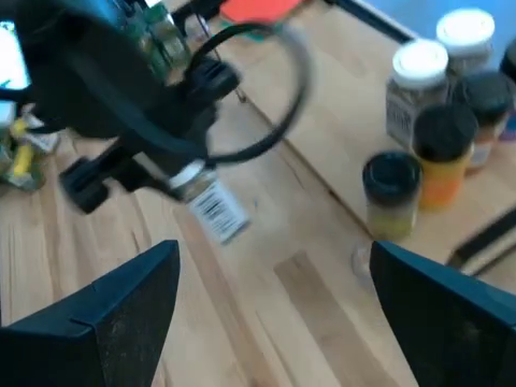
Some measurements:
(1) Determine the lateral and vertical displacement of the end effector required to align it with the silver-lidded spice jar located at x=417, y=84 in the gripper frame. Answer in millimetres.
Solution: right: 141, then up: 39
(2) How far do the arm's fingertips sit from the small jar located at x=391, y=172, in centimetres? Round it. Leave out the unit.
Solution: 19
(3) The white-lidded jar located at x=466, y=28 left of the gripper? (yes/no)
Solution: No
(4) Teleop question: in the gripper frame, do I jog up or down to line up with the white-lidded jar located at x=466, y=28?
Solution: up
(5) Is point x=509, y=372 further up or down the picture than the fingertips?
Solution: Down
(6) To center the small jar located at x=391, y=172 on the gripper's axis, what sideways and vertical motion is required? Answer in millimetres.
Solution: right: 104, then down: 23
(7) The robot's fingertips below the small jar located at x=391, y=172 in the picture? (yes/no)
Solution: Yes
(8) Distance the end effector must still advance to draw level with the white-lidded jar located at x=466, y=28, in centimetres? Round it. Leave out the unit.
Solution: 24
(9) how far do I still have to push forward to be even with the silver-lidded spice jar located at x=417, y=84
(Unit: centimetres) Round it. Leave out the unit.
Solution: 22
